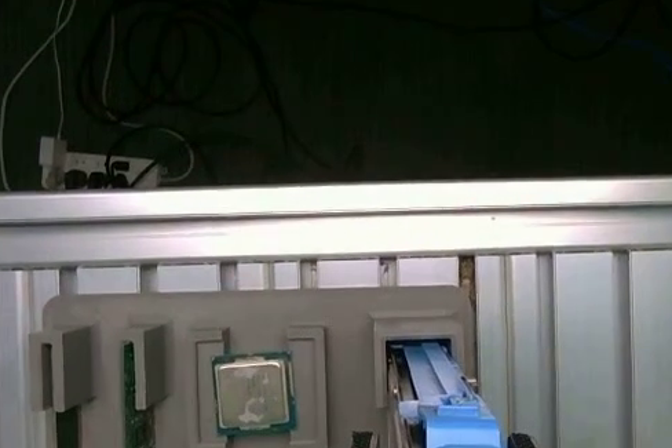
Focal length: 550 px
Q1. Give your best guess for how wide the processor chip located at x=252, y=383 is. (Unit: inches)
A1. 1.4

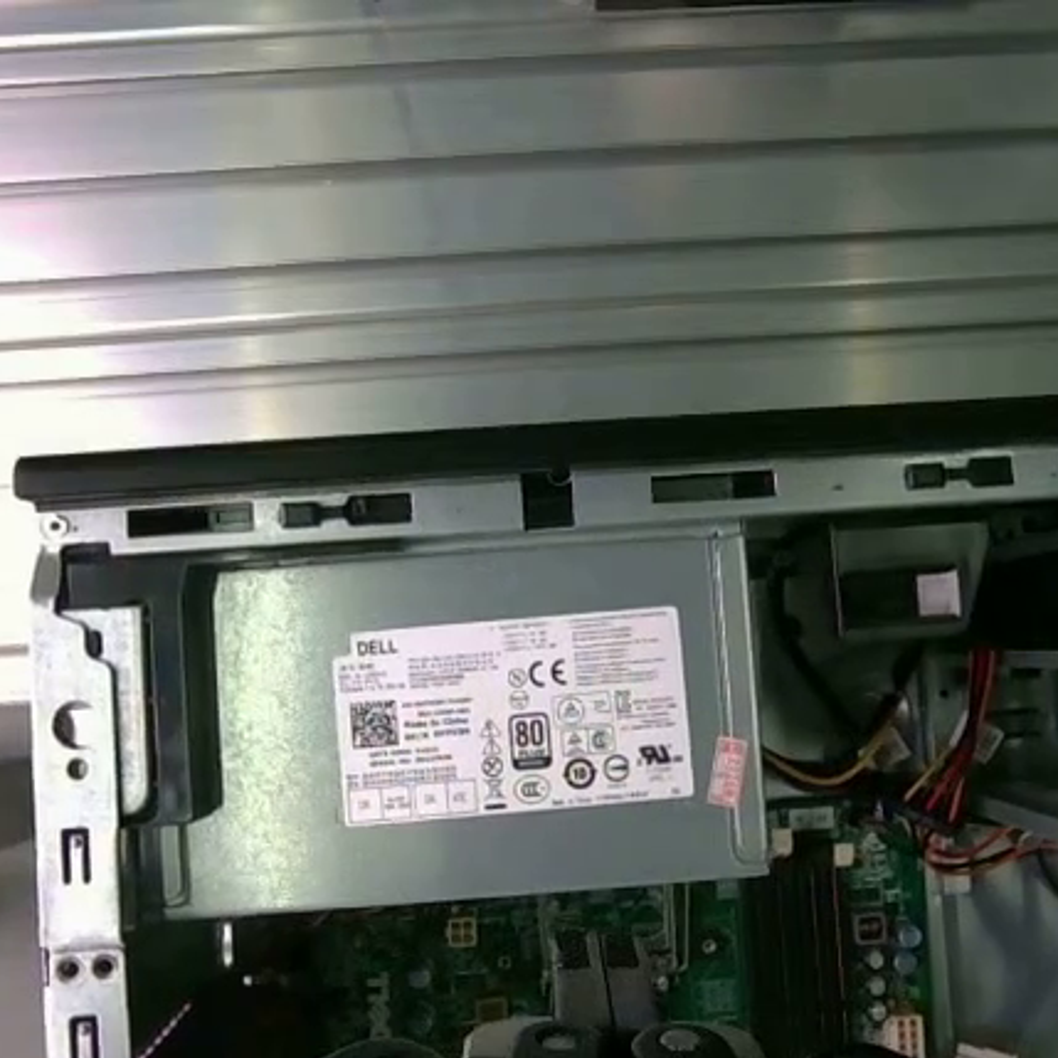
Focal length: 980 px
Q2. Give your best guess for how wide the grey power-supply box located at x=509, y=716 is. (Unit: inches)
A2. 3.0

